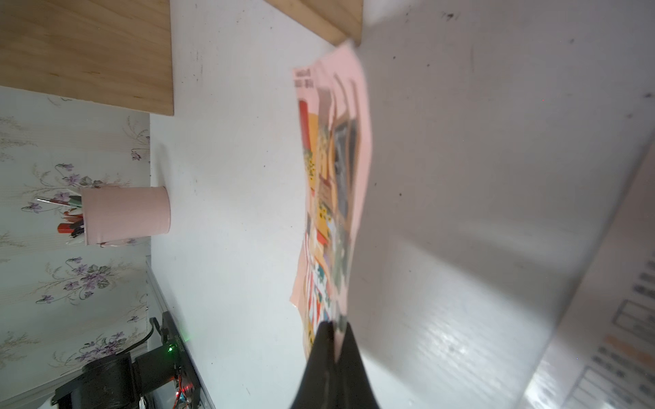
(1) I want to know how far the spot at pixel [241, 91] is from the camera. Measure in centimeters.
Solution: Approximately 23.5 cm.
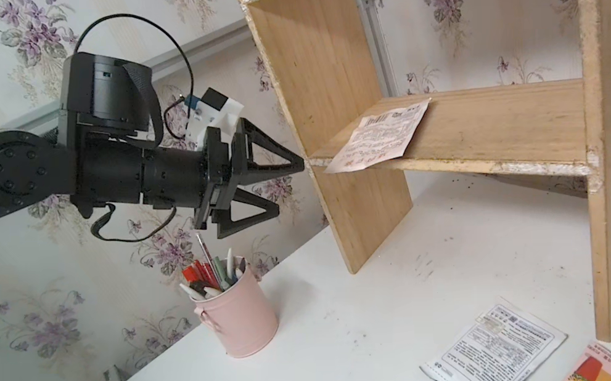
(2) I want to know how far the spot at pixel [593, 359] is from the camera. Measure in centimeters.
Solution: Approximately 40.2 cm.
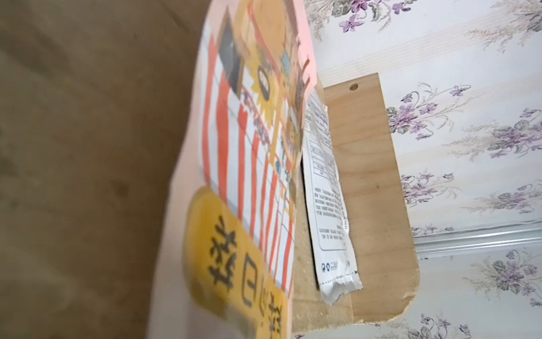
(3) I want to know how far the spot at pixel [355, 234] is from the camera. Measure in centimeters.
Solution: Approximately 29.5 cm.
